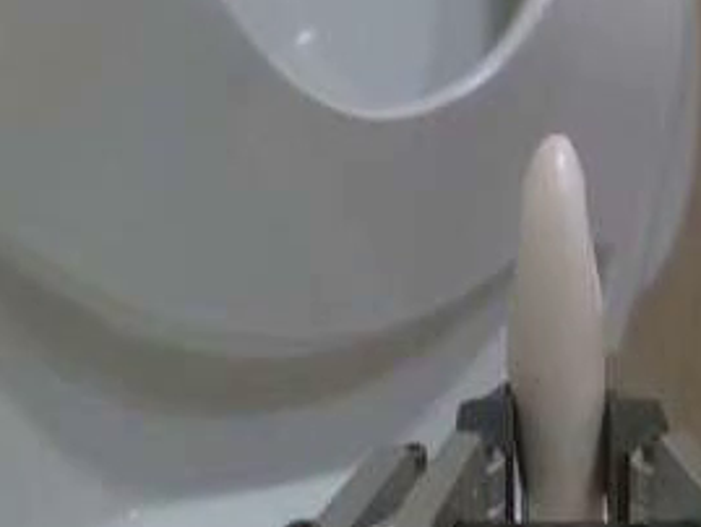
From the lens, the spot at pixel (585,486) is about 18.8 cm away.
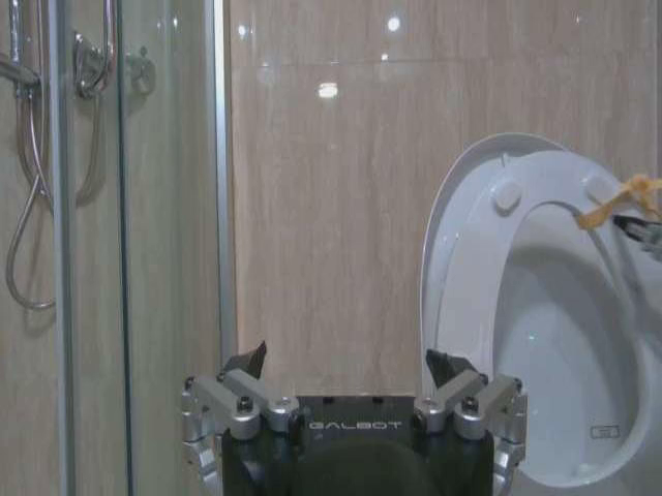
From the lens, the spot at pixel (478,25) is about 83.2 cm away.
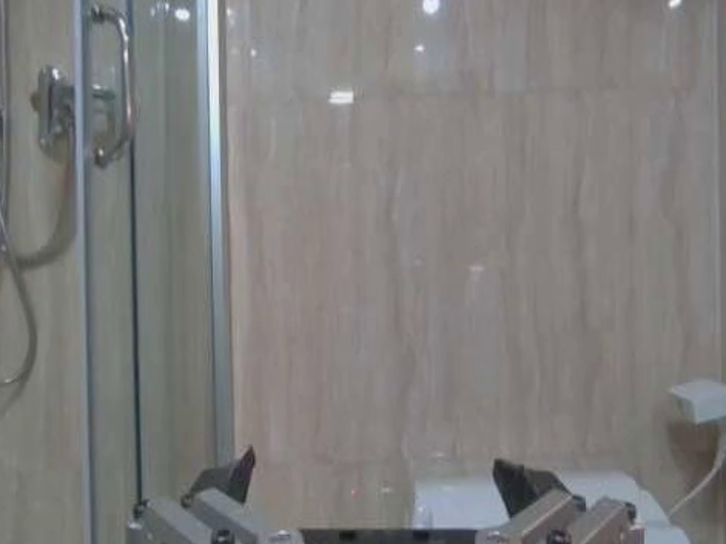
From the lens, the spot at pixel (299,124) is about 109.3 cm away.
